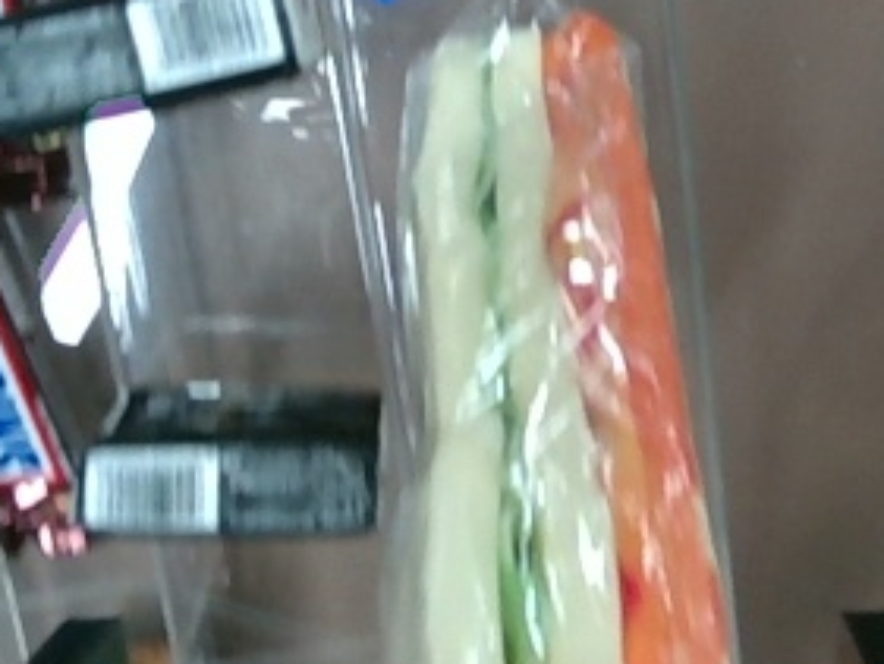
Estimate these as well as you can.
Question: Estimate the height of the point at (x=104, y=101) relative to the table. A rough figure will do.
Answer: Measured up from the table, the point at (x=104, y=101) is at 0.14 metres.

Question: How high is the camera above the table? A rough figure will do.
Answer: The camera is 0.43 metres above the table.

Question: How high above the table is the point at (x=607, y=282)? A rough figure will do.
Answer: Relative to the table, the height of the point at (x=607, y=282) is 0.20 metres.

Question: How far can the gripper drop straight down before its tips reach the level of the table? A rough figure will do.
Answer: The tool tip's height over the table is 0.29 metres.

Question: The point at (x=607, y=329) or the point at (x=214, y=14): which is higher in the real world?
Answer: Of the point at (x=607, y=329) and the point at (x=214, y=14), the point at (x=607, y=329) is higher.

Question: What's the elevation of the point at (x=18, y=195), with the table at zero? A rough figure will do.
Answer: The point at (x=18, y=195) is 0.03 metres above the table.

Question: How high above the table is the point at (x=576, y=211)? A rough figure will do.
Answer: Measured up from the table, the point at (x=576, y=211) is at 0.19 metres.

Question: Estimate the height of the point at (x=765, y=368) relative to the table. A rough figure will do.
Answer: Measured up from the table, the point at (x=765, y=368) is at 0.00 metres.

